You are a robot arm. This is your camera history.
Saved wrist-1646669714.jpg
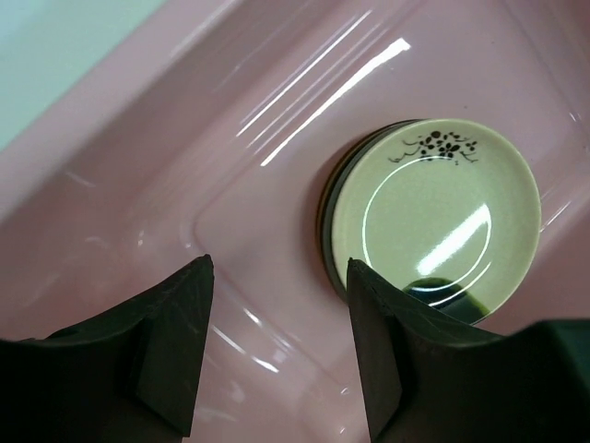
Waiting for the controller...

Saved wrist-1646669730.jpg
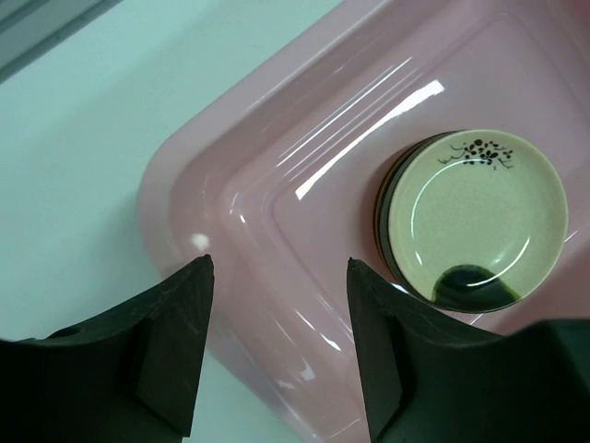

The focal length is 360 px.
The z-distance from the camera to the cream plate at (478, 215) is 30.2 centimetres.
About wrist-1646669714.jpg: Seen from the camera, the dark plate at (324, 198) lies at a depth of 24.4 centimetres.
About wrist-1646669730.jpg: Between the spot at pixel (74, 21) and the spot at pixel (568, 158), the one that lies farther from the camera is the spot at pixel (568, 158).
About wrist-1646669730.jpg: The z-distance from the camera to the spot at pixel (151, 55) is 29.9 centimetres.
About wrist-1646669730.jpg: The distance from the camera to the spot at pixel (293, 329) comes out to 33.2 centimetres.
